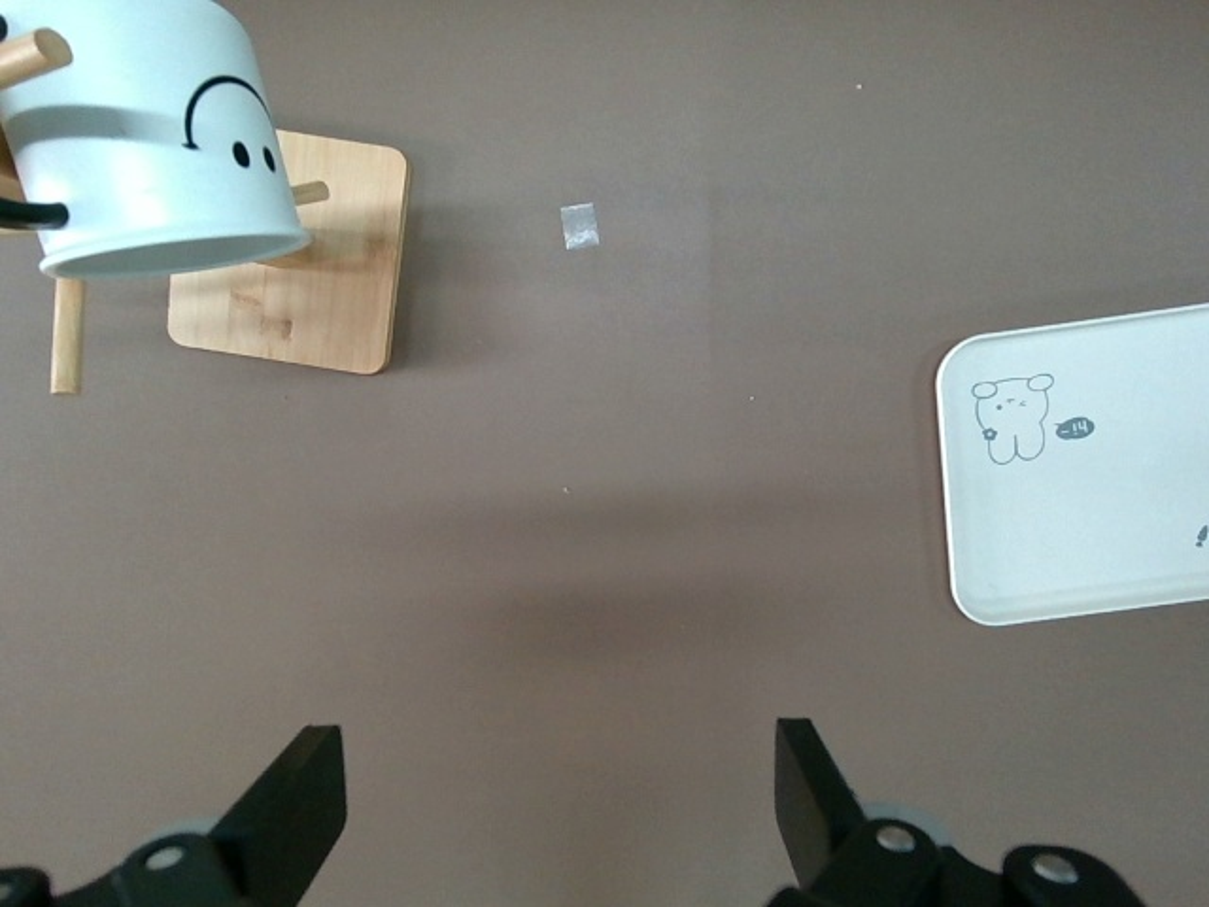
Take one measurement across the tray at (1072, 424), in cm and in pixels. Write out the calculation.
Real span ≈ 22.0 cm
Opposite edges: (1070, 324), (1092, 612)
Span in pixels = √((1092 − 1070)² + (612 − 324)²) = 289 px
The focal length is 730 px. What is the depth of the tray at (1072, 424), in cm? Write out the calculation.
Distance = focal length × real span / span in pixels = 730 × 22.0 / 289 = 55.6 cm
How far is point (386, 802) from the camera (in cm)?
59.2
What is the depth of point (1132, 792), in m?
0.578
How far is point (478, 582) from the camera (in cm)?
56.6
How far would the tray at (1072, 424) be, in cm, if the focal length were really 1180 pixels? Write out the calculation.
Distance = focal length × real span / span in pixels = 1180 × 22.0 / 289 = 89.8 cm
